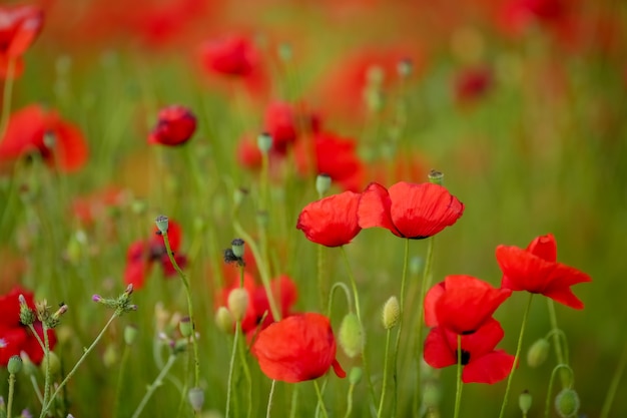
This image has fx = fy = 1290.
(1) How long would the red poppy flower at (409, 209) be if I held it up to a ruler in mm? Reply in plain English.
Solution: Best guess, 57 mm.
(2) Estimate the distance between the camera and the red poppy flower at (409, 209). Measure in mm. Reply in plain English.
Solution: Close to 709 mm.
